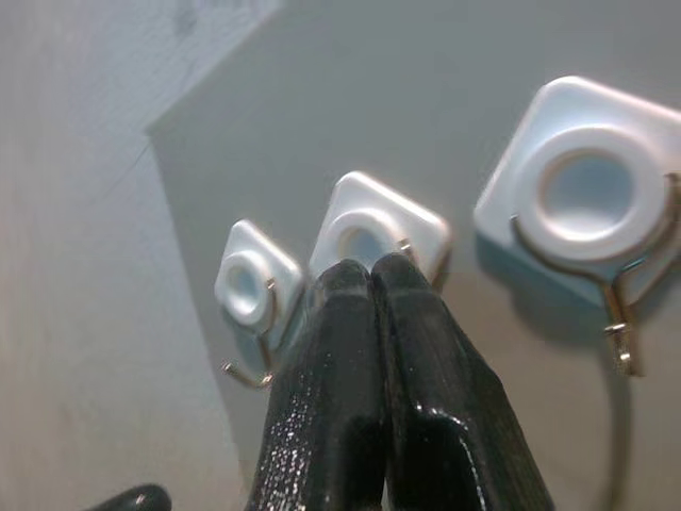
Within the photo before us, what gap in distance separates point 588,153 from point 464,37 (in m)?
0.04

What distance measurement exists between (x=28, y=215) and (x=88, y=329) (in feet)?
0.40

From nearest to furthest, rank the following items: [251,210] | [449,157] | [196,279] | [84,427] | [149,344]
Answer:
[449,157]
[251,210]
[196,279]
[149,344]
[84,427]

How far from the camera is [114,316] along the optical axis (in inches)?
10.72

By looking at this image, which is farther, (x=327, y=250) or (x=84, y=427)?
(x=84, y=427)

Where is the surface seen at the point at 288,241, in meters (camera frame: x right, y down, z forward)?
(-0.018, -0.003, 0.153)

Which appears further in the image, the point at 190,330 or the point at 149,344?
the point at 149,344

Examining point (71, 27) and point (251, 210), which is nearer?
point (251, 210)

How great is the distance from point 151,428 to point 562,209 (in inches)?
10.30

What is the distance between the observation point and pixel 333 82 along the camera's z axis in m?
0.13

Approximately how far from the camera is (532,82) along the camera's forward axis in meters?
0.10

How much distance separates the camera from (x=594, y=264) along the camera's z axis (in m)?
0.09

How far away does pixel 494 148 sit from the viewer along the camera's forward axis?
10.3 centimetres

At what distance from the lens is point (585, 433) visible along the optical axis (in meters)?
0.10

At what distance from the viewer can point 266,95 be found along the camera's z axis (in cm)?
14.9

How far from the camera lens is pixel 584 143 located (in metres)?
0.09

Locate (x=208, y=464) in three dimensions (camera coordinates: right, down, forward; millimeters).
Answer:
(-68, 109, 220)

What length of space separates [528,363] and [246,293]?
104 millimetres

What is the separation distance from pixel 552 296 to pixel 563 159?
3.2 centimetres

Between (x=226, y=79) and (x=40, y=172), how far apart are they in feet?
0.76

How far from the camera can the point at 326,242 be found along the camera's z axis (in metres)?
0.14

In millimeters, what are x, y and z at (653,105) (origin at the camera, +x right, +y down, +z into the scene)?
(59, -28, 82)

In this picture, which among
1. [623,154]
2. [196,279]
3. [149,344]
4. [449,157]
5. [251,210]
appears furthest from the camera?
[149,344]
